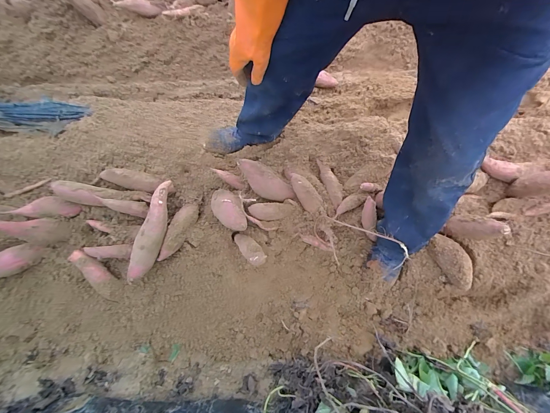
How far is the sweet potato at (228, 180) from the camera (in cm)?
88.7
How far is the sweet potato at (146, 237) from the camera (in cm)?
81.5
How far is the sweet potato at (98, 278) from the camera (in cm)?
81.1
